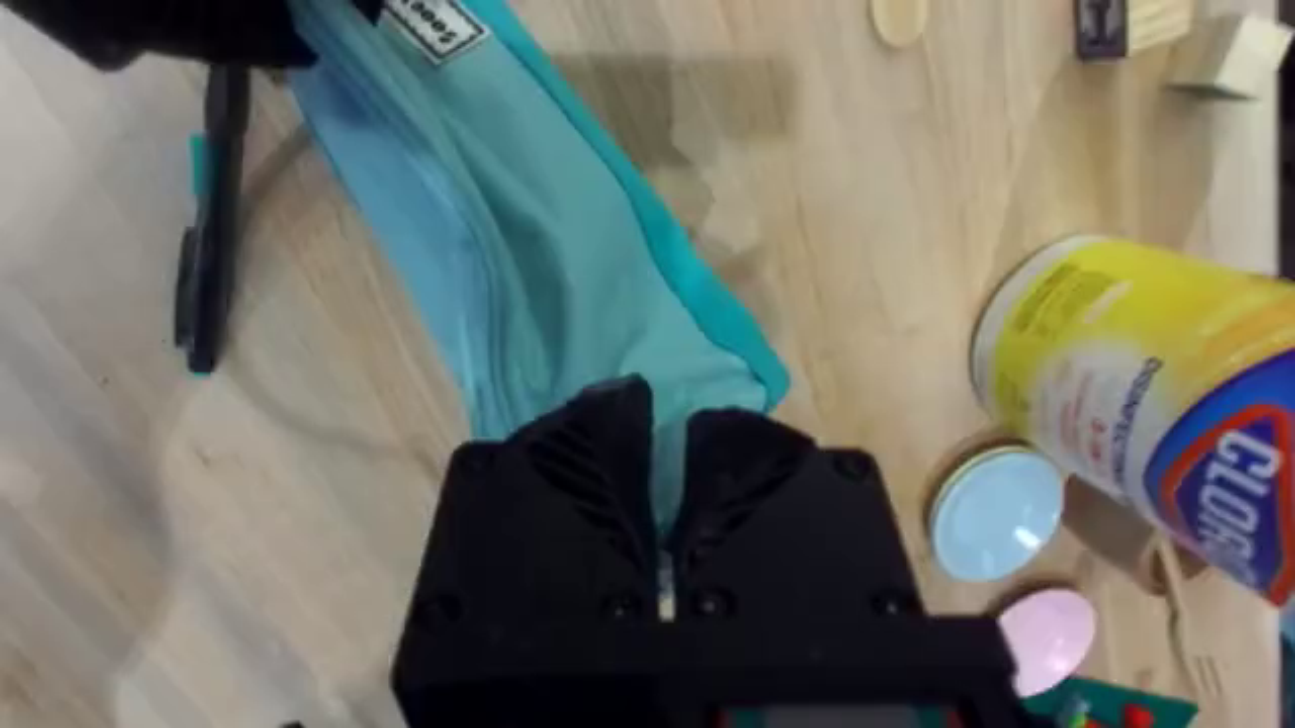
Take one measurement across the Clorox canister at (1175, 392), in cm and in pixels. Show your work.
Physical size: about 9.8 cm
Edges: (1111, 492), (1252, 275)
Size in pixels = sqrt((1252 - 1111)^2 + (492 - 275)^2) = 259 px
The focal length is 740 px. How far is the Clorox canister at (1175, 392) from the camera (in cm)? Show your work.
Depth = focal length * physical size / size in pixels = 740 * 9.8 / 259 = 28.0 cm
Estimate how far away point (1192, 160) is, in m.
0.369
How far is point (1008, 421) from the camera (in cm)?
36.6
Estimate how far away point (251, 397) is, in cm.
30.5
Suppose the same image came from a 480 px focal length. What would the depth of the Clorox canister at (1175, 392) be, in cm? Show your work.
Depth = focal length * physical size / size in pixels = 480 * 9.8 / 259 = 18.2 cm
